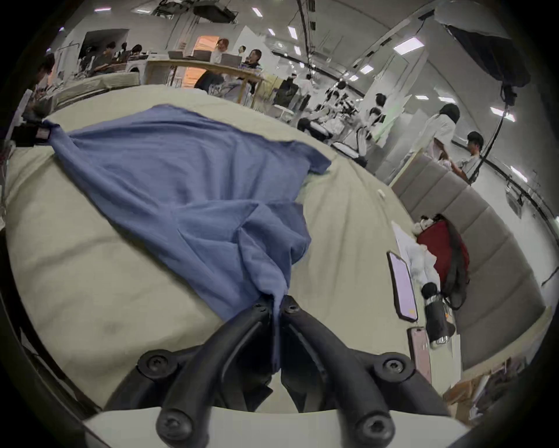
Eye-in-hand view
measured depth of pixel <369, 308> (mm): 195
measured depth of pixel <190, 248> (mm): 122
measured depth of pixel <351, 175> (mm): 626
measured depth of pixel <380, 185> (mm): 836
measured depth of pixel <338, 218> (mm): 322
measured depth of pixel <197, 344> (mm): 98
